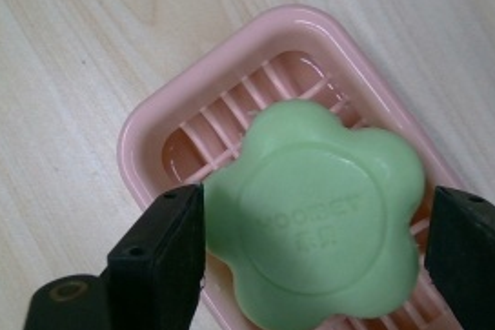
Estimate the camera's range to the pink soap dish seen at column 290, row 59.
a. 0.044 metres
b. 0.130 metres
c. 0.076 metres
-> b
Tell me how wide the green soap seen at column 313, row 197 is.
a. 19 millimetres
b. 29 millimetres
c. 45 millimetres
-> c
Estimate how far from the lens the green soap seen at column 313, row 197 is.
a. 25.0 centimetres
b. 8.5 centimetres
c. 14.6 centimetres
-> b
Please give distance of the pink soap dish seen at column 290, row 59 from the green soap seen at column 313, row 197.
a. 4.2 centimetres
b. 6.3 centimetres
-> b
